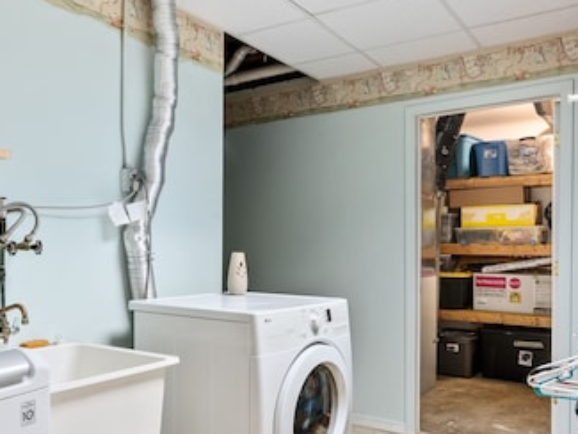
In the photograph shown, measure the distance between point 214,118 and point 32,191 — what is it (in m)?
1.18

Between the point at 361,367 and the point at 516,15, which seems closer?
the point at 516,15

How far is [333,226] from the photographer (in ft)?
12.6

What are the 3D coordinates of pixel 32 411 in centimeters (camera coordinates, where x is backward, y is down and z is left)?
(-119, 44, 57)

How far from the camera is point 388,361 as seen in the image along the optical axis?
364cm

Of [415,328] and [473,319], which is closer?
[415,328]

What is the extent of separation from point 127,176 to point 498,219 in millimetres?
3605

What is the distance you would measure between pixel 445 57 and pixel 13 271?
2.71m

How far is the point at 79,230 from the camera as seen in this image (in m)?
2.29

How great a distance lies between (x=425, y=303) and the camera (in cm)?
446

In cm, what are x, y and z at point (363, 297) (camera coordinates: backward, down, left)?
(-373, 54, -48)

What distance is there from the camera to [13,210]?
192cm

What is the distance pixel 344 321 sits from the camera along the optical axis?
2.37 m

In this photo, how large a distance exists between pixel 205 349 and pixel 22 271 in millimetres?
755

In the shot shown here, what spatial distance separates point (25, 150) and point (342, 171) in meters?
2.20

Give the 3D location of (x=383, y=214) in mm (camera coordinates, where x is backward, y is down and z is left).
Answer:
(-3663, -8, -592)

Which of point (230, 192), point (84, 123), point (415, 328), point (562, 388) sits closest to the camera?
point (562, 388)

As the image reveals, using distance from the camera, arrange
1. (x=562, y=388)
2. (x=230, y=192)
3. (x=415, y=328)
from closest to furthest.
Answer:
(x=562, y=388) < (x=415, y=328) < (x=230, y=192)

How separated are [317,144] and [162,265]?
1654mm

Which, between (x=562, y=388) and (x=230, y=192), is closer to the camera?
(x=562, y=388)

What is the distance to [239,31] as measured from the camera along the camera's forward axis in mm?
3055

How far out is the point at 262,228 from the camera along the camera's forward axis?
4.16m

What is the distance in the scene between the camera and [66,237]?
7.33 feet
